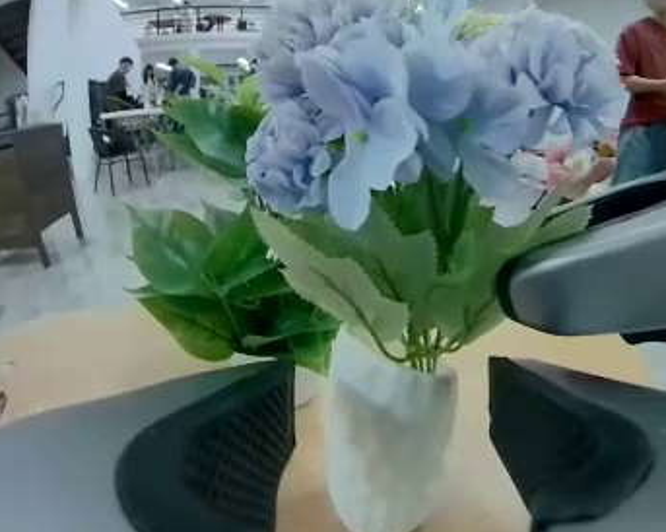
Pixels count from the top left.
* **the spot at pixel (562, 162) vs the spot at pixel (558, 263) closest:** The spot at pixel (558, 263).
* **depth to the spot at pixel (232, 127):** 205 millimetres.
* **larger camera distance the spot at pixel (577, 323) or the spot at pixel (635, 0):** The spot at pixel (635, 0).
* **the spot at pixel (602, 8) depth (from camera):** 1384 millimetres.
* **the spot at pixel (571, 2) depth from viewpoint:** 1663 millimetres.
